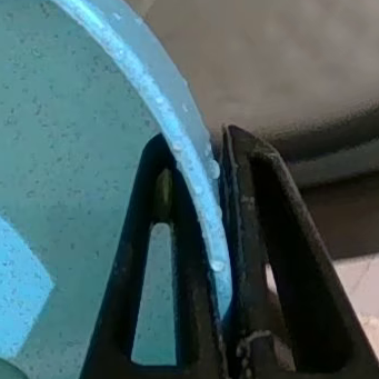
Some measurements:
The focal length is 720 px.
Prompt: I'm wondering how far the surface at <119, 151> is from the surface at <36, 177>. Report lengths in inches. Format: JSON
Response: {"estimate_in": 0.9}

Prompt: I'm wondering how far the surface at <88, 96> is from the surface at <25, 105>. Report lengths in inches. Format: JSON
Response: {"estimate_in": 0.6}

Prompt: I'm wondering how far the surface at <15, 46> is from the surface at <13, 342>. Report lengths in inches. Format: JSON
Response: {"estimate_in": 3.0}

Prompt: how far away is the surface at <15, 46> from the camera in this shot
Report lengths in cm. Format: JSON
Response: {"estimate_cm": 14.2}

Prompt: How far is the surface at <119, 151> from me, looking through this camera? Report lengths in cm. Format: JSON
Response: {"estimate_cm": 15.0}

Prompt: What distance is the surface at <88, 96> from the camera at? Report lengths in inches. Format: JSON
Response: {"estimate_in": 5.7}

